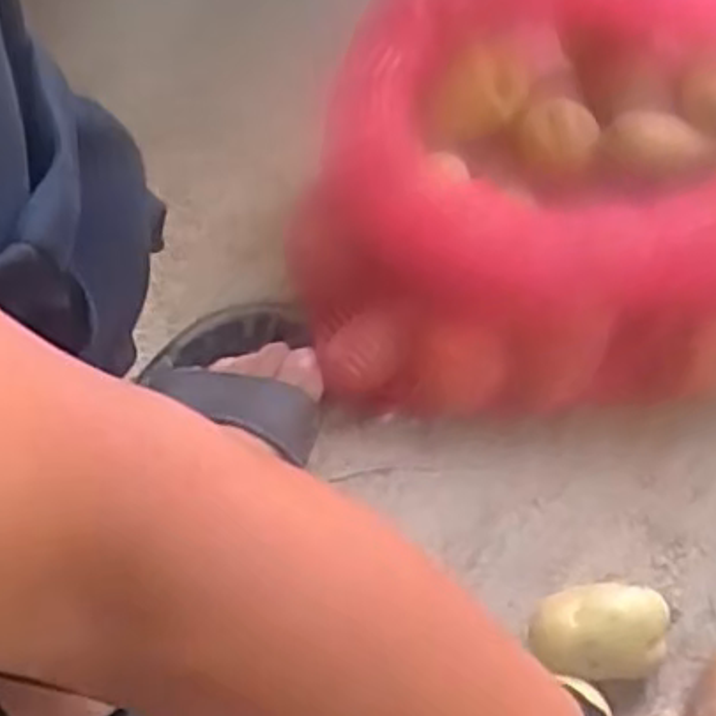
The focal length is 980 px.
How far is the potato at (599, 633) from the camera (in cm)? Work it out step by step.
Edge pixels: (528, 630), (670, 630)
Actual size ≈ 7.6 cm
Size in pixels = 670 - 528 = 142 px
Distance = focal length × actual size / size in pixels = 980 × 7.6 / 142 = 52.5 cm
